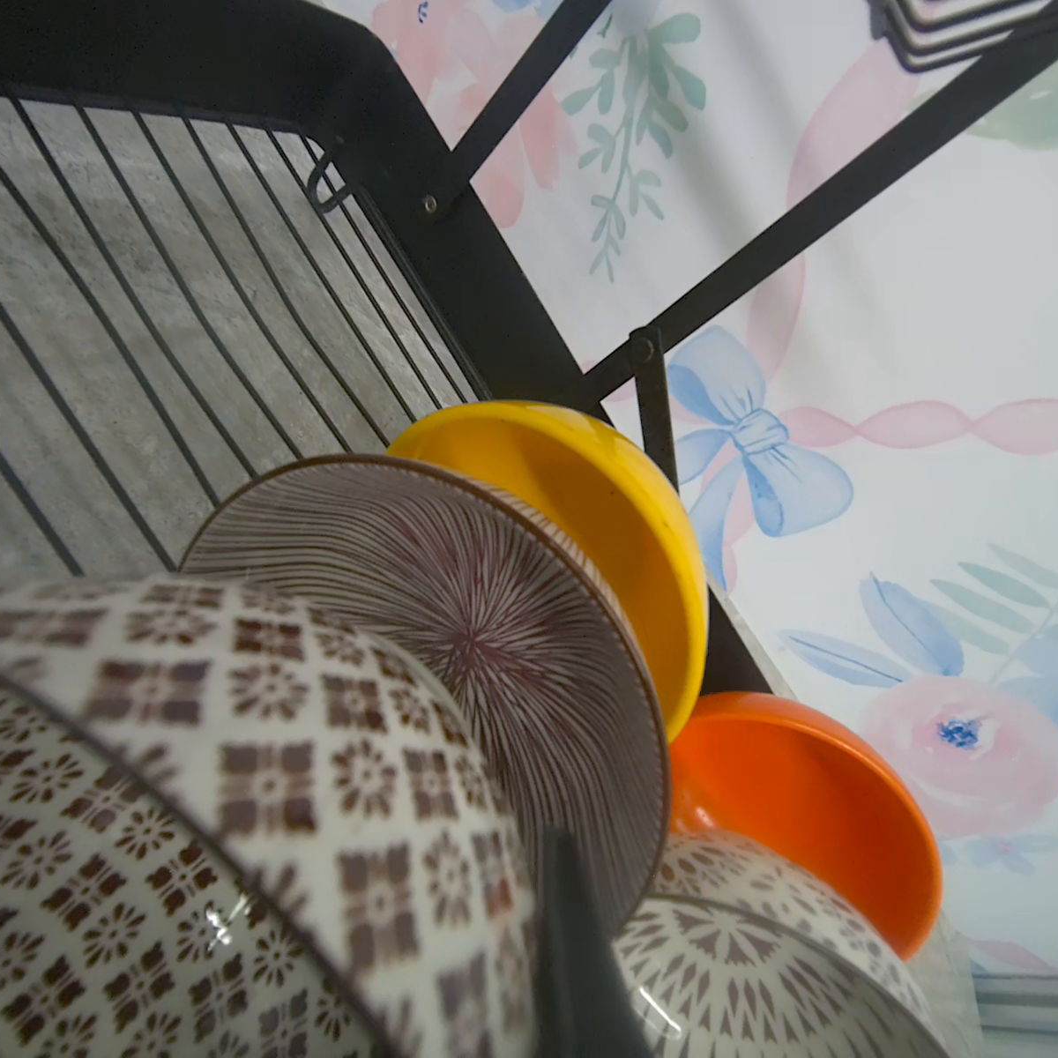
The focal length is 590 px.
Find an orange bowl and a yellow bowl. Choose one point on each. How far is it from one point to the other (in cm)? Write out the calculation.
Orange bowl: at (778, 777), depth: about 21.2 cm
Yellow bowl: at (537, 450), depth: about 15.0 cm
Gap across the image: about 13.6 cm
Depth gap = 21.2 - 15.0 = 6.2 cm
Straight-line distance = sqrt(gap across the image^2 + depth gap^2) = sqrt(13.6^2 + 6.2^2) = 14.9 cm
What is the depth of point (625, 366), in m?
0.22
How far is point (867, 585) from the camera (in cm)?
39.5
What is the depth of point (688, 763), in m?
0.22
